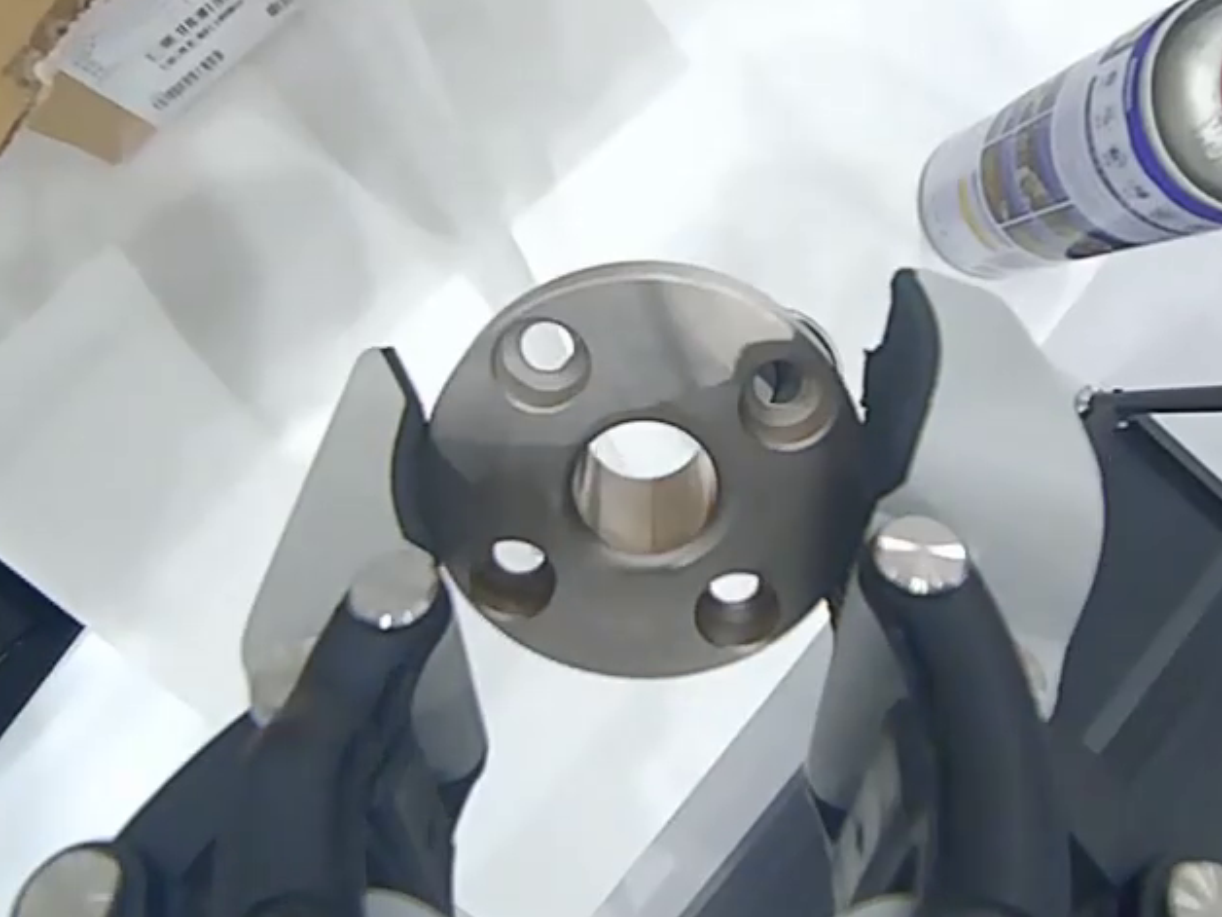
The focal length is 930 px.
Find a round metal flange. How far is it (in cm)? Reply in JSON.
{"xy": [563, 499], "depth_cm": 11.5}
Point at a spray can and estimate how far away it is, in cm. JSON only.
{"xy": [1221, 106], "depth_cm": 23.0}
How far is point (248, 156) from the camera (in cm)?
37.2
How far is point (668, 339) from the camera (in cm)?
11.1
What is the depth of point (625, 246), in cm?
38.6
